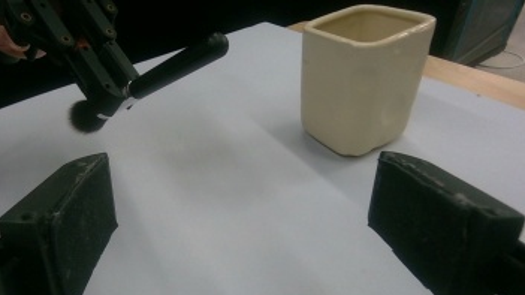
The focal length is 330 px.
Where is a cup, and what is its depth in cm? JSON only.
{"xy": [368, 77], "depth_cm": 24.5}
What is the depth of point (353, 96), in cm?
25.9
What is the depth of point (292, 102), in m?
0.394
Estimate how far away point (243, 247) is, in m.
0.247
